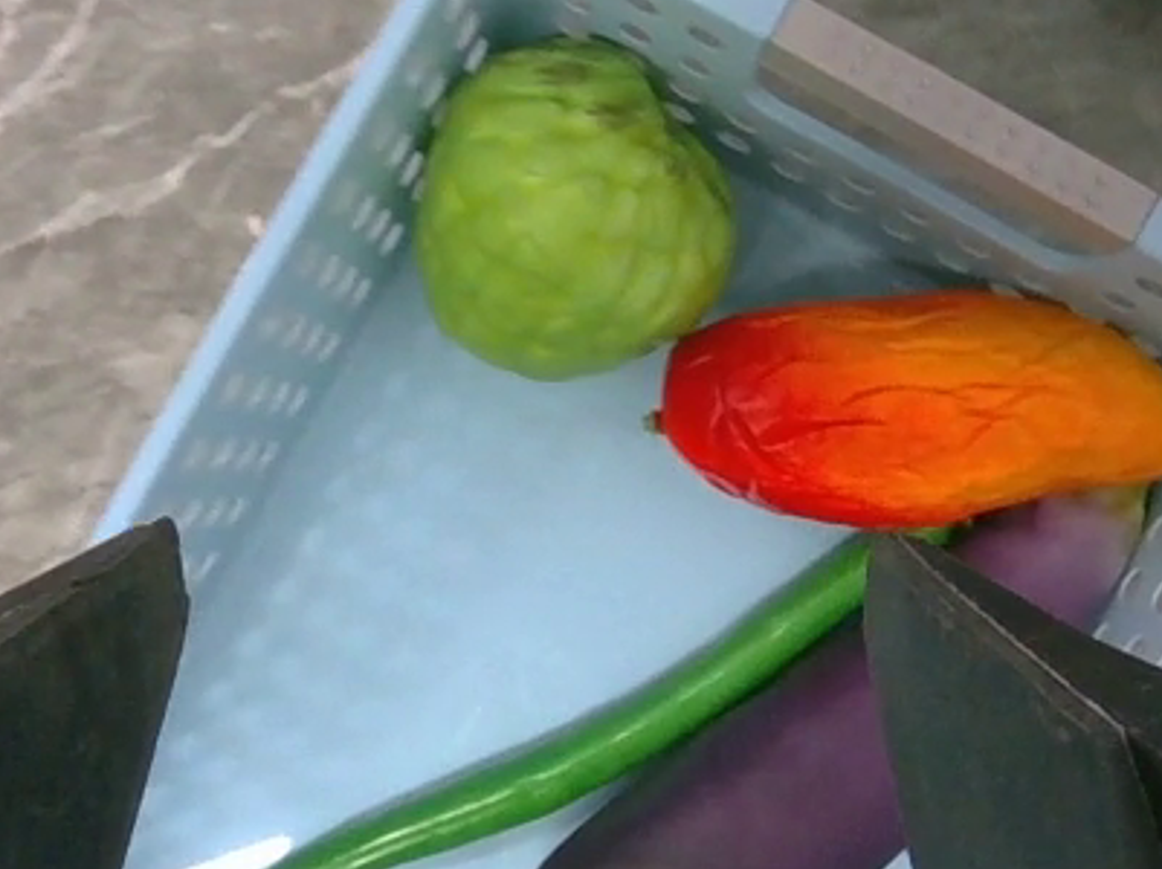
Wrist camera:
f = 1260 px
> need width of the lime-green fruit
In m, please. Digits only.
0.065
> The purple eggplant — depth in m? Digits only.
0.273
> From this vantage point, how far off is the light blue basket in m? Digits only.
0.316
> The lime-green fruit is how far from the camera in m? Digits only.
0.251
